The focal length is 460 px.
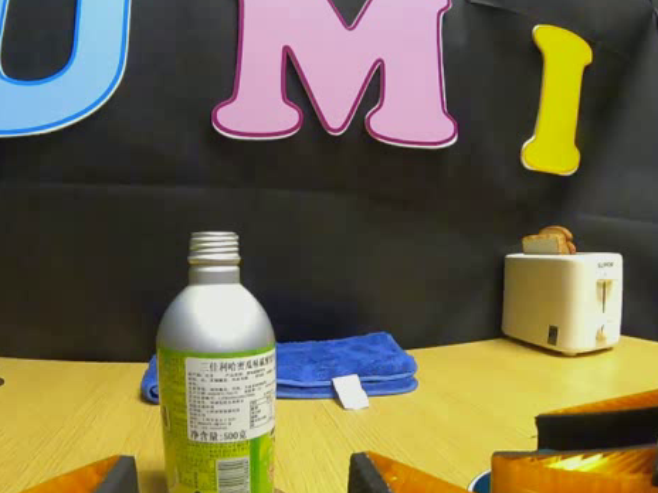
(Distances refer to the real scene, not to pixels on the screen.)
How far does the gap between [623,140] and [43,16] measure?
110.2cm

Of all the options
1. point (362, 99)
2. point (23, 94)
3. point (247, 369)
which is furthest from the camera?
point (362, 99)

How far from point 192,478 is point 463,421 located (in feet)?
1.019

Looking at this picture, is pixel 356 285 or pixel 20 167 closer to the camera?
pixel 20 167

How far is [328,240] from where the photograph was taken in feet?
2.070

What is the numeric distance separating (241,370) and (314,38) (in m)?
0.525

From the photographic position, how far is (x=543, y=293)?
2.387ft

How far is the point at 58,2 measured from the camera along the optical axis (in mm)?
440

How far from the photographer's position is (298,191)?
1.988ft

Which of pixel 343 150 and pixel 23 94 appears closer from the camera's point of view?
pixel 23 94

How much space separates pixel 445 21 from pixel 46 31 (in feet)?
2.005

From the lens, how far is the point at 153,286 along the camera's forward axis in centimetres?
54.9

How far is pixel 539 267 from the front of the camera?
734 mm

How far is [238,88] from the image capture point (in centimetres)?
53.6

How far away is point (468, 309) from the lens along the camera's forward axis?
2.448 ft

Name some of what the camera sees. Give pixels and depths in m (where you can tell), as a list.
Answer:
- water bottle (216, 387)
- white toaster (563, 299): 0.694 m
- folded blue towel (329, 366): 0.552 m

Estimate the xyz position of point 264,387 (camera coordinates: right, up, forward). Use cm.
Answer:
(-3.3, -8.7, 23.5)

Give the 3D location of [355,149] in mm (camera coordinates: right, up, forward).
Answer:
(40, 154, 626)
